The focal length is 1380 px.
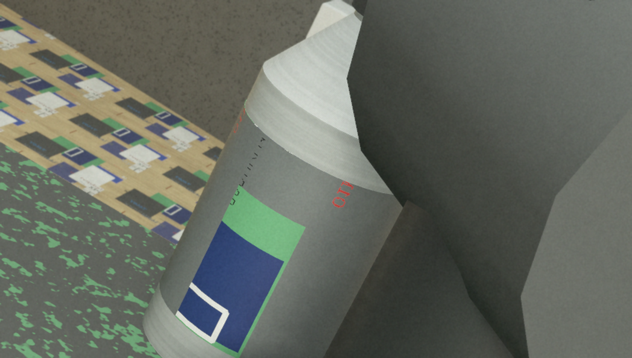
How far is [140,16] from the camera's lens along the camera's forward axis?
2.980 meters

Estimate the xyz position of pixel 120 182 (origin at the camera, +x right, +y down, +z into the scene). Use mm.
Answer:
(-354, 6, 2502)

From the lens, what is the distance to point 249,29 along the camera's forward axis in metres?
2.888

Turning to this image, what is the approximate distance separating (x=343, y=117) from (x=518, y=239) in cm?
15.1

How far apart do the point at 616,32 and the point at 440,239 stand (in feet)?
0.227

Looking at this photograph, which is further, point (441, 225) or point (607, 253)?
point (441, 225)

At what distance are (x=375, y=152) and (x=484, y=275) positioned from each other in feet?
0.248

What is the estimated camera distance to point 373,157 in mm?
375

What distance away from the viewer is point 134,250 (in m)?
0.528

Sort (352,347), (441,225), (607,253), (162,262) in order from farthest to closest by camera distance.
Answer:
(162,262)
(352,347)
(441,225)
(607,253)

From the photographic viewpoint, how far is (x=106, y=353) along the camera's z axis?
17.67 inches

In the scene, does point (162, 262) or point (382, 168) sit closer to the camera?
point (382, 168)

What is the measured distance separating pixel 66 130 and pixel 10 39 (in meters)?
0.417

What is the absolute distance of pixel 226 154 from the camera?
455mm

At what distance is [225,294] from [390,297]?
11.9cm

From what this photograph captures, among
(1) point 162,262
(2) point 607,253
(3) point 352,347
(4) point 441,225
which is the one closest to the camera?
(2) point 607,253

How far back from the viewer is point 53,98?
107.27 inches

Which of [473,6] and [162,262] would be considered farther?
[162,262]

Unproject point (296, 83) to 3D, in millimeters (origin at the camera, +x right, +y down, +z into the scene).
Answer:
(-6, -30, 434)

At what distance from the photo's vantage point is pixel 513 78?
301 millimetres

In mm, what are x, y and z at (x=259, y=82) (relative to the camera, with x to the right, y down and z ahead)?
(-18, -31, 447)

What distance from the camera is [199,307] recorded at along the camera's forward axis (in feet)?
1.488

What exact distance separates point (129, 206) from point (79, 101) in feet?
1.441
